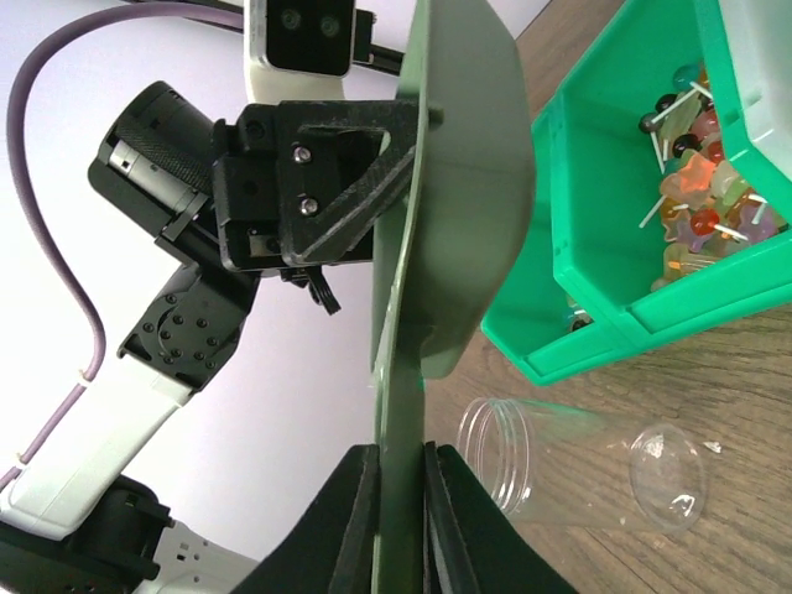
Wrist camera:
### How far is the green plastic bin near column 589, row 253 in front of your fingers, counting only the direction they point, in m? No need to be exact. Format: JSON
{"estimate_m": 0.20}

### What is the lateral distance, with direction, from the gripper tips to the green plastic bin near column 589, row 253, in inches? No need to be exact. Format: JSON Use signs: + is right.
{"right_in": 4}

